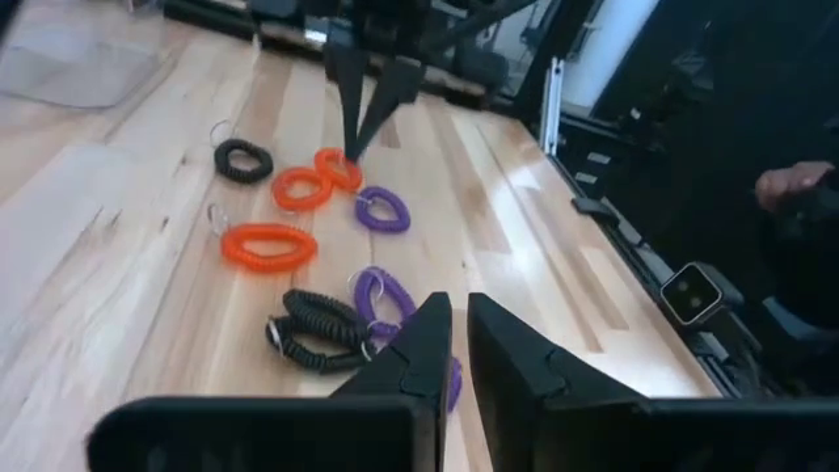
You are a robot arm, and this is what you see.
[request] After the wrist spins the camera 360 degrees about its viewing axis, where does the black coil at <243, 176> appear, left or right?
[reply] left
[request] Plotting raw top-origin pixel (x, y) centers on a standard y-up chart, which point sits nearer the chart's top, the purple spring keychain at <397, 224> or the black spring keychain at <324, 319>?
[reply] the black spring keychain
[request] If the photo were a map with north at the top, would the orange-red coiled keychain at <252, 231> be north of the black spring keychain at <324, 319>?
[reply] yes
[request] Which way should the gripper drift, left or right, to steer clear of the black coil?
[reply] right
[request] If the purple spring keychain at <397, 224> tows the orange-red coiled keychain at <252, 231> behind it, which way is the pair heading in the image, right or left?
[reply] right
